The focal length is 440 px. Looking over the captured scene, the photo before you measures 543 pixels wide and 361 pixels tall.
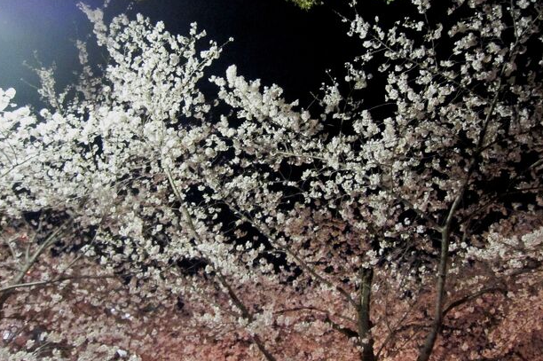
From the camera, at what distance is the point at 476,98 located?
6988 millimetres

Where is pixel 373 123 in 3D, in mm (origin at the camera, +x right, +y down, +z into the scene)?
(1865, -1042, 8028)

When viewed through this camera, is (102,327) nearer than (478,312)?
Yes

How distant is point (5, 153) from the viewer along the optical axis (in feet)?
25.6

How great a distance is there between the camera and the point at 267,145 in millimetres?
8905

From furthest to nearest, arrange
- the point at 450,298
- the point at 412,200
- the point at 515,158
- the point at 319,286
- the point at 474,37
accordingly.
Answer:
the point at 319,286 > the point at 450,298 > the point at 412,200 > the point at 515,158 > the point at 474,37

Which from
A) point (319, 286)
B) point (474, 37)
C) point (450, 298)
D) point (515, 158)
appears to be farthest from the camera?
point (319, 286)

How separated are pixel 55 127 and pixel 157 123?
1874 mm

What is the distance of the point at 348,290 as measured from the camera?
571 inches

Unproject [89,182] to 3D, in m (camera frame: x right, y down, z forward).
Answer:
(-4.02, 0.04, 9.71)

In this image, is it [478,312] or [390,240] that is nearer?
[390,240]

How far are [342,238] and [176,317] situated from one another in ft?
19.5

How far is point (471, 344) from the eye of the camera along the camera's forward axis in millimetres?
14930

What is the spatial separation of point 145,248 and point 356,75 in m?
6.35

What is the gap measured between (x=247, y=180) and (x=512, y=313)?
8.97 metres

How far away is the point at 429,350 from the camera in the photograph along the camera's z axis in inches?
270

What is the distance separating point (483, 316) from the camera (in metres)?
14.3

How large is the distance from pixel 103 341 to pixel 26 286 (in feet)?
25.4

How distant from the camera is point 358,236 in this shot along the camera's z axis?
44.1 feet

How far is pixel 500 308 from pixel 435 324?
25.9 feet

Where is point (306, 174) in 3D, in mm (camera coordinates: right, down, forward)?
(762, -135, 9517)

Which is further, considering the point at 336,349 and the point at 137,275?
the point at 336,349

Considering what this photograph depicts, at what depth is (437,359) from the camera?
1486 centimetres
